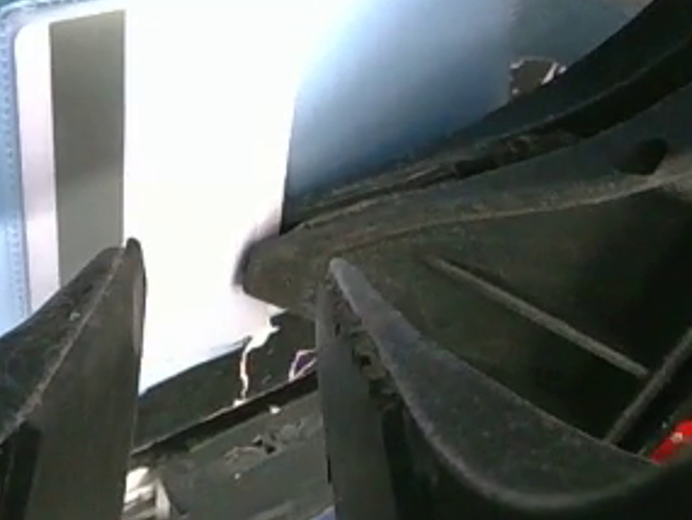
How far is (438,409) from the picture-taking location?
0.286 ft

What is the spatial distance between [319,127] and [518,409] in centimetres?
11.3

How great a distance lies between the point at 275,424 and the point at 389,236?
102mm

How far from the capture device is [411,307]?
195 millimetres

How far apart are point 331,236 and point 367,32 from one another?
0.041 metres

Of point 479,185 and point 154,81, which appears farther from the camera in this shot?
point 479,185

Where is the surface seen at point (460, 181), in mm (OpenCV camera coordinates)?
(22, -15, 187)

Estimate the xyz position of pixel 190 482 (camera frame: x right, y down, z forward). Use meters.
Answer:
(-0.042, 0.059, 0.258)

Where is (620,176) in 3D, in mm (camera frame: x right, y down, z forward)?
(47, -15, 169)

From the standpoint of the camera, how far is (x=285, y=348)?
249 millimetres

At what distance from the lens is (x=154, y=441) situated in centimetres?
23.5

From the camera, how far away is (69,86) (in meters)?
0.147

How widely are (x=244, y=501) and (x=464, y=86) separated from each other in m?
0.141

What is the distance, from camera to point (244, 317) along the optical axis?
0.210m

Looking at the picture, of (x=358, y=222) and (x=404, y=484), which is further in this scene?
(x=358, y=222)

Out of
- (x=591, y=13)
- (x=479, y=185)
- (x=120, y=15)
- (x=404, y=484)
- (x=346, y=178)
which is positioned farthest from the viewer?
(x=591, y=13)

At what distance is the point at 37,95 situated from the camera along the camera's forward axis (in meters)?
0.145

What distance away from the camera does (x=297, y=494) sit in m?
0.301

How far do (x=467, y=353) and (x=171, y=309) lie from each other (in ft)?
0.199

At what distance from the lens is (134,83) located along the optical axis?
155 millimetres

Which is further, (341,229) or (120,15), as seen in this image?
(341,229)

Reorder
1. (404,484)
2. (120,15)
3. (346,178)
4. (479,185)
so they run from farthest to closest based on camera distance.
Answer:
(346,178) → (479,185) → (120,15) → (404,484)

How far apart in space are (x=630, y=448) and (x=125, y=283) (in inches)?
4.39
